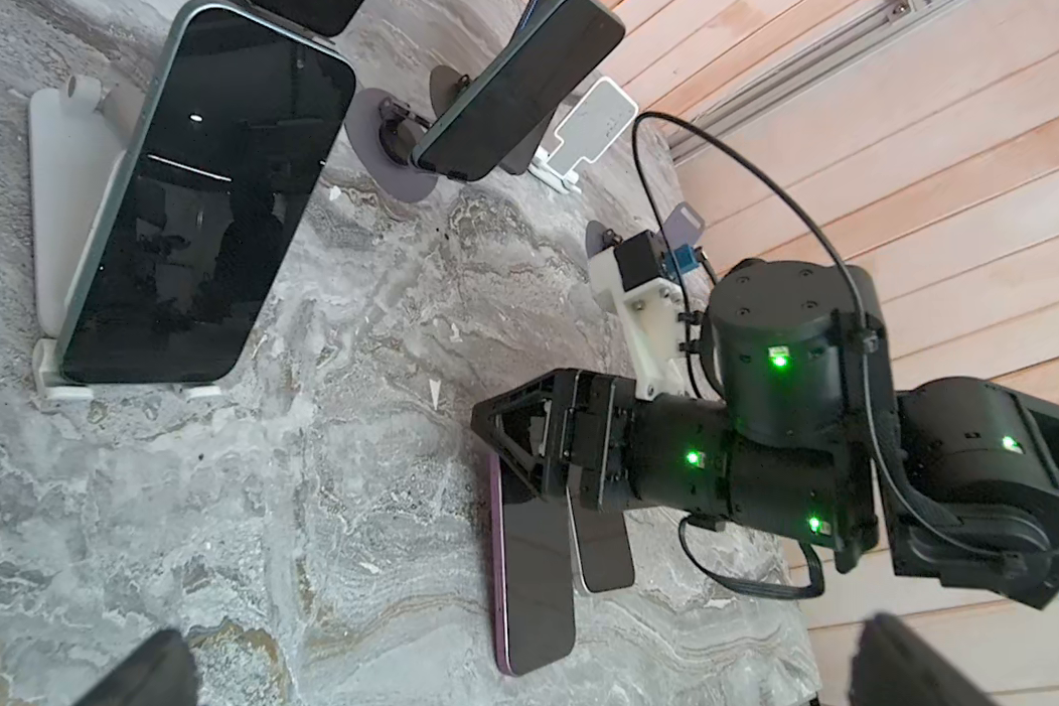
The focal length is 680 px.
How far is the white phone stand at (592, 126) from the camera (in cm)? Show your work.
Physical size ≈ 10.8 cm
Opposite edges: (546, 182), (622, 90)
Apparent size = √((622 − 546)² + (182 − 90)²) = 119 px
Depth = focal length × physical size / apparent size = 680 × 10.8 / 119 = 61.7 cm
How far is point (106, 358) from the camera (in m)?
0.261
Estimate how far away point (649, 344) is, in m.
0.396
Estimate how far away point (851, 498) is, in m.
0.306
